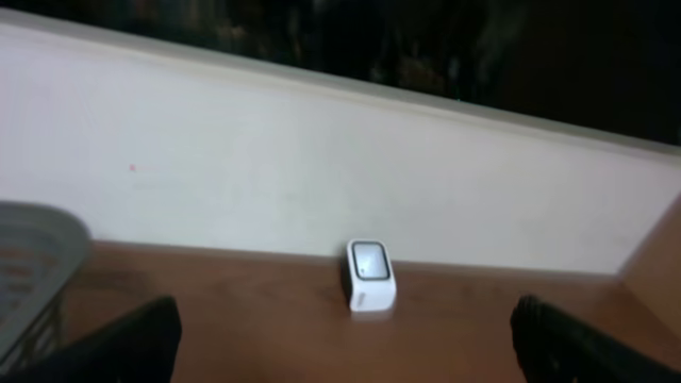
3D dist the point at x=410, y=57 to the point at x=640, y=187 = 68 centimeters
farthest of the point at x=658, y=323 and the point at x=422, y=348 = The point at x=658, y=323
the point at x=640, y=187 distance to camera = 83 centimeters
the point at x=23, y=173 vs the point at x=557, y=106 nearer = The point at x=23, y=173
